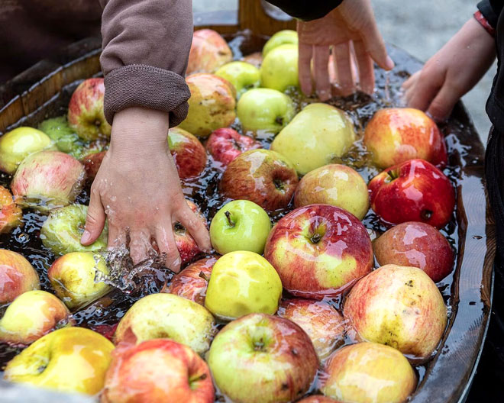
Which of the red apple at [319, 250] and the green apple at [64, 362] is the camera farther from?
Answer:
the red apple
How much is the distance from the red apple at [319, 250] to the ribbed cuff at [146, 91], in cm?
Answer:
18.8 cm
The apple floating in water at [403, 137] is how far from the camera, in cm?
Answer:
77.6 cm
